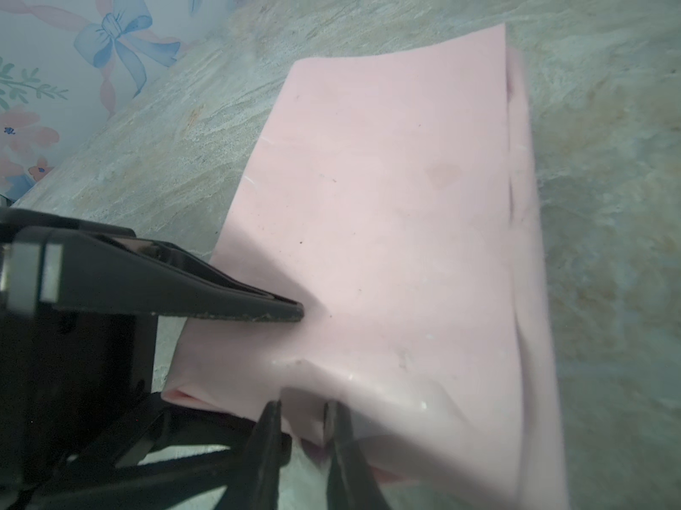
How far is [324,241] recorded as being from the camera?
129 millimetres

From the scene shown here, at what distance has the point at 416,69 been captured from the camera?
6.46 inches

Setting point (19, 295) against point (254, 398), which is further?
point (254, 398)

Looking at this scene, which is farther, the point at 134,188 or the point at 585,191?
the point at 134,188

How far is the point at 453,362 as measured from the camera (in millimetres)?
91

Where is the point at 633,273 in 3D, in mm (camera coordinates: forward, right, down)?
(170, 149, 9)

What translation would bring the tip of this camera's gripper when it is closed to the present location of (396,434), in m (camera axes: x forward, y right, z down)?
(-0.005, 0.030, 0.000)

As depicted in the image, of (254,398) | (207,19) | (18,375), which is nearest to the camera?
(18,375)

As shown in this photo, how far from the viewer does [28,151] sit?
1.420 ft

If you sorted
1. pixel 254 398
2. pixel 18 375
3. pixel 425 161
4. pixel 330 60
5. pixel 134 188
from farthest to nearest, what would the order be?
pixel 134 188, pixel 330 60, pixel 425 161, pixel 254 398, pixel 18 375

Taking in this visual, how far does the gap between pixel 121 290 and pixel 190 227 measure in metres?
0.212

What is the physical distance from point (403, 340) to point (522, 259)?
4.7cm

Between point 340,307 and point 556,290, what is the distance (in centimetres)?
13.2

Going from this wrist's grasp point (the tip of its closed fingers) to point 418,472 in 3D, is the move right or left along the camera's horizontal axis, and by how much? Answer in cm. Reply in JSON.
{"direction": "right", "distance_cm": 3.7}

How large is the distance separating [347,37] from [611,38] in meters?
0.245

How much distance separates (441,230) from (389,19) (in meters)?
0.344

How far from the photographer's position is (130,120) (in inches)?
16.52

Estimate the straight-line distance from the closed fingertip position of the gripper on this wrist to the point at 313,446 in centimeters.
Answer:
1.6

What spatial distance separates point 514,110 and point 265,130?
13.0 cm

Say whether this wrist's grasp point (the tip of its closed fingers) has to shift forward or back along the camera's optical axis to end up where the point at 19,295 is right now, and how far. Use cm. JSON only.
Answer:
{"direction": "back", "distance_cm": 2.5}

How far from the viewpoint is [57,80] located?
422 mm

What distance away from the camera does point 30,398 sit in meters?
0.070

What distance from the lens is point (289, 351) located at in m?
0.103

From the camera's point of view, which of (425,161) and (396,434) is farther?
(425,161)

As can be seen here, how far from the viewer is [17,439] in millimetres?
68

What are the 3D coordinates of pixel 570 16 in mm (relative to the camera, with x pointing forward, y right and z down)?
(273, 192, -190)

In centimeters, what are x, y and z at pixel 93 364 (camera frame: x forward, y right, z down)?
(9.5, -9.2, 3.8)
